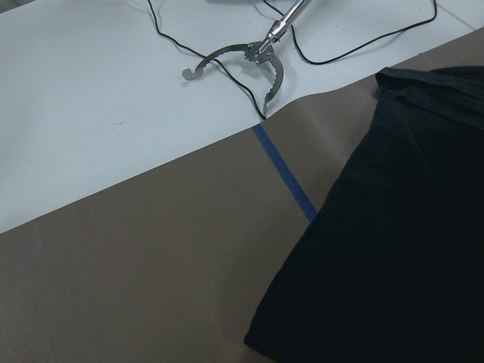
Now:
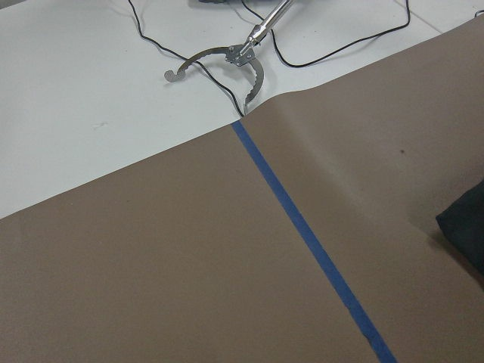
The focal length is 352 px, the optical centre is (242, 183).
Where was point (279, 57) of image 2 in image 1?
[299, 54]
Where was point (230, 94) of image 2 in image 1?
[249, 93]
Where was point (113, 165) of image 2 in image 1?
[131, 166]
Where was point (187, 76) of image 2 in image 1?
[205, 74]
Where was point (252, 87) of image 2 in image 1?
[271, 85]
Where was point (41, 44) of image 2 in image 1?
[60, 42]
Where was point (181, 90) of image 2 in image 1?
[199, 89]
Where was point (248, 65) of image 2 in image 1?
[267, 63]
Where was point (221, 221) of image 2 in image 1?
[242, 230]
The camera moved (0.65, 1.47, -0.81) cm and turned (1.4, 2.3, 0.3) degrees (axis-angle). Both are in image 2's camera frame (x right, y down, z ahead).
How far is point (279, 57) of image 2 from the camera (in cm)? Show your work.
Same point in image 1: (299, 54)
Lens distortion: small
With the camera's turn undone = (299, 54) rotated by (-1.4, -2.3, -0.3) degrees = (284, 64)
Shift in y = 64 - 57 = 7 px, too small to triangulate
Depth by eye ~ 58.6 cm
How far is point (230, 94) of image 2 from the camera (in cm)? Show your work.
Same point in image 1: (249, 93)
Lens distortion: small
With the camera's turn undone = (249, 93) rotated by (-1.4, -2.3, -0.3) degrees = (234, 102)
Shift in y = 102 - 94 = 8 px, too small to triangulate
Depth by eye ~ 55.0 cm
